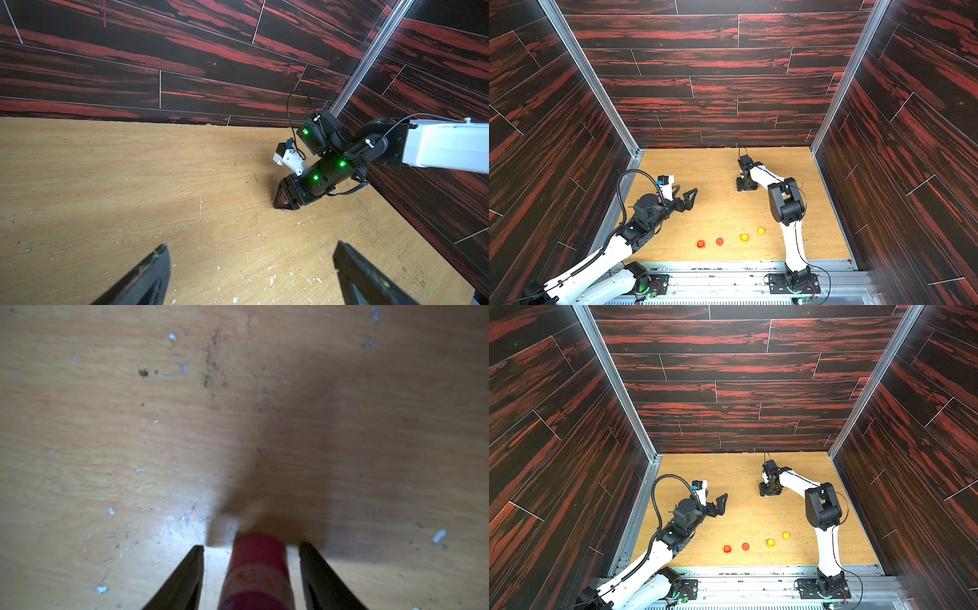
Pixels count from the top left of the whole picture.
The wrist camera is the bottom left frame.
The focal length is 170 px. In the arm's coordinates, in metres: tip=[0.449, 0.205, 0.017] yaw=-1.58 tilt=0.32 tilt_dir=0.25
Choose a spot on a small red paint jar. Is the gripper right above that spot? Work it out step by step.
Small red paint jar: pixel (258, 569)
Spot straight below the gripper: (248, 553)
Error right in the picture ~ 0.005 m
Error up in the picture ~ 0.009 m (as if seen from straight overhead; perspective puts the point's pixel below the landing spot)
Picture right, in the arm's axes = (cos(yaw), sin(yaw)) = (cos(-1.58), sin(-1.58)) = (-0.009, -1.000)
Picture up, in the arm's axes = (-sin(yaw), cos(yaw)) = (1.000, -0.009)
Move = error right * picture right + error up * picture up = 0.005 * (-0.009, -1.000) + 0.009 * (1.000, -0.009) = (0.009, -0.005) m
New position = tip + move = (0.449, 0.205) + (0.009, -0.005) = (0.458, 0.200) m
Length of the move = sqrt(0.009**2 + (-0.005)**2) = 0.010 m
Lined up (within 0.02 m)? 0.010 < 0.02, so yes
